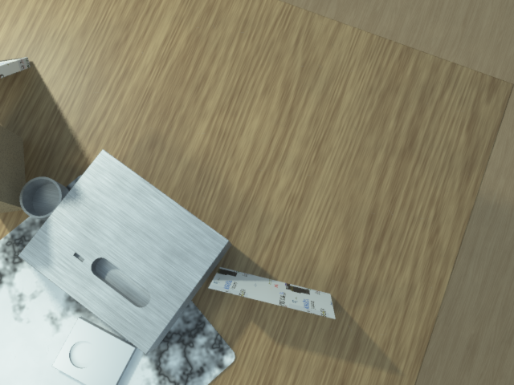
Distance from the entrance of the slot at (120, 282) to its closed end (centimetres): 1.7
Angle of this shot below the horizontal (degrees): 80
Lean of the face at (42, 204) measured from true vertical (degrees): 90
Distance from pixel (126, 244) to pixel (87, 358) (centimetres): 16.1
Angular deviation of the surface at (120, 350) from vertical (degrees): 90
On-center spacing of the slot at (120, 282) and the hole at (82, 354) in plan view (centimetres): 10.6
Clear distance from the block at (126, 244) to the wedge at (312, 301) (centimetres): 0.5
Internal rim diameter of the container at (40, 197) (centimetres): 4.8
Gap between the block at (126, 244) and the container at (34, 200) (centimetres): 0.9
